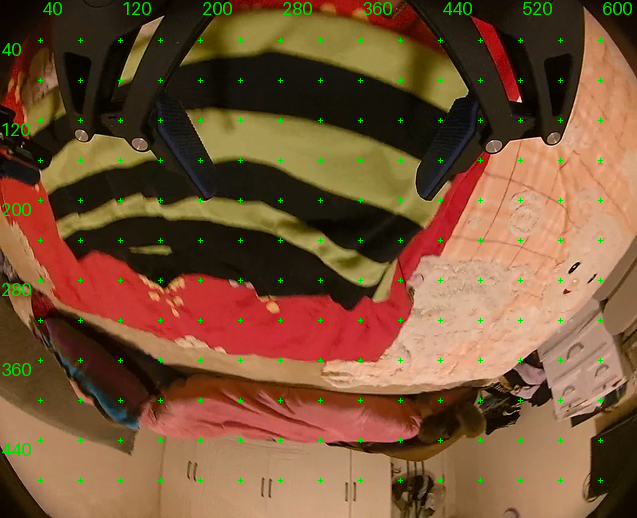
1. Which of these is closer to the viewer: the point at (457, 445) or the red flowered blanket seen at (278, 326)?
The red flowered blanket seen at (278, 326), it seems.
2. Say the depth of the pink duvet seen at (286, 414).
606 millimetres or so.
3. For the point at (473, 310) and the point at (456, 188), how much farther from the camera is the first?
By about 150 millimetres.
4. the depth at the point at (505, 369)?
Its depth is about 616 millimetres.
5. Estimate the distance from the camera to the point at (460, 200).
Close to 192 millimetres.
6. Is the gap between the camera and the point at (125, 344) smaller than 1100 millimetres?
yes
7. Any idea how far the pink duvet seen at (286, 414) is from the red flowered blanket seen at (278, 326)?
Looks like 425 millimetres.
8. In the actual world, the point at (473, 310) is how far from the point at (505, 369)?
The distance is about 580 millimetres.
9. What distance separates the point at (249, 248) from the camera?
Somewhere near 214 millimetres.
